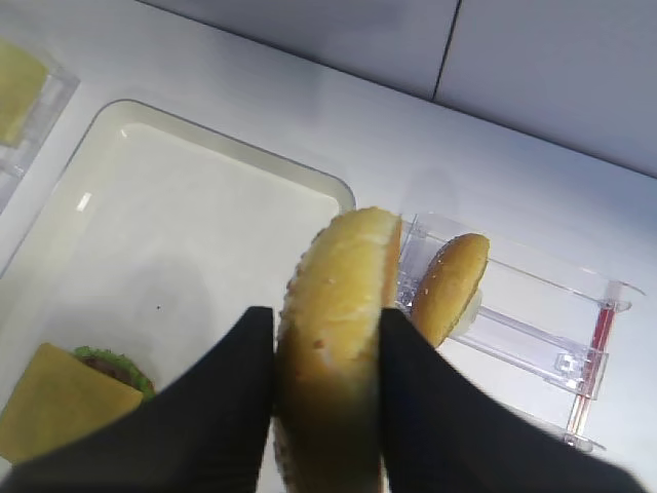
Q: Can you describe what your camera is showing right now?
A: I see a golden-brown, bread-like item at my dark gripper fingers, above a pale tray with a yellow square and something leafy green on it, with clear plastic containers nearby.
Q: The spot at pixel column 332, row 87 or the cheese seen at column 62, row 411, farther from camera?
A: the spot at pixel column 332, row 87
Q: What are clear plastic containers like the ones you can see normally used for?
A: They are normally used for holding or storing items.
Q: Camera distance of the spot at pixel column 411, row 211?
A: approximately 45.4 cm
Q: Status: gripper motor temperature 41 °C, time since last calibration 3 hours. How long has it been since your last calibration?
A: 3 hours
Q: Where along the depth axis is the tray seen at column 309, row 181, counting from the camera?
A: approximately 45.5 cm
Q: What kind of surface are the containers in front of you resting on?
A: They are on a plain, light-coloured flat surface.
